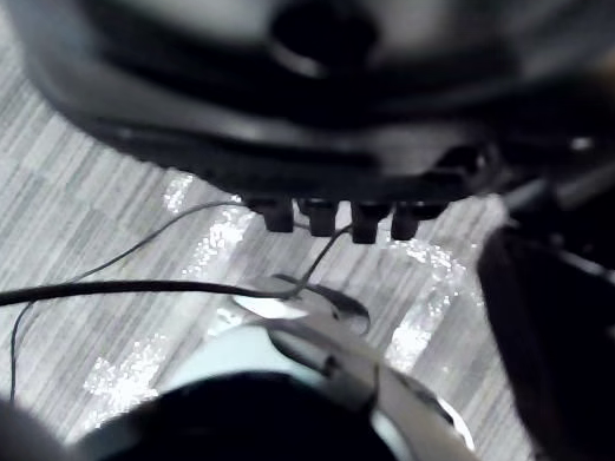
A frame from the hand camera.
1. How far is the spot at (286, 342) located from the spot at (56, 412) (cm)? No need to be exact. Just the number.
95
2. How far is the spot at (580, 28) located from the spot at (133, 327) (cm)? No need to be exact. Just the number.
87
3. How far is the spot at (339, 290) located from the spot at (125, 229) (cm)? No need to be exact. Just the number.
49
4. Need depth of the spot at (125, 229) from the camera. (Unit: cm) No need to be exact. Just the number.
82
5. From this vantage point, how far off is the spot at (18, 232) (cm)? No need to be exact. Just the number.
86
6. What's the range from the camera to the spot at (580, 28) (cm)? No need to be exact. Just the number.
5
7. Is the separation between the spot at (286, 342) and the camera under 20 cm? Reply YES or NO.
YES
